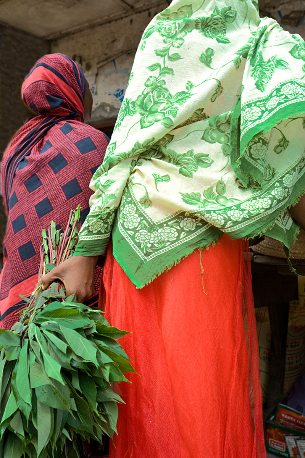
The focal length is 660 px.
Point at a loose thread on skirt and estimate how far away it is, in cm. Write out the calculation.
Location: (202, 270)
Endpoints: (200, 249), (204, 293)
Span in the image = sqrt((204 - 200)**2 + (293 - 249)**2) = 44 px
Physical span ~ 8.3 cm
Distance = focal length * physical span / span in the image = 660 * 8.3 / 44 = 124.5 cm
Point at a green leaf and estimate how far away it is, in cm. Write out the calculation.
Location: (23, 374)
Endpoints: (24, 339), (25, 401)
Span in the image = sqrt((25 - 24)**2 + (401 - 339)**2) = 62 px
Physical span ~ 10.6 cm
Distance = focal length * physical span / span in the image = 660 * 10.6 / 62 = 112.8 cm
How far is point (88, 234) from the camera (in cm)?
127.7
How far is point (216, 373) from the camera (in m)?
1.202
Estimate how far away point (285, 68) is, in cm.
121.8
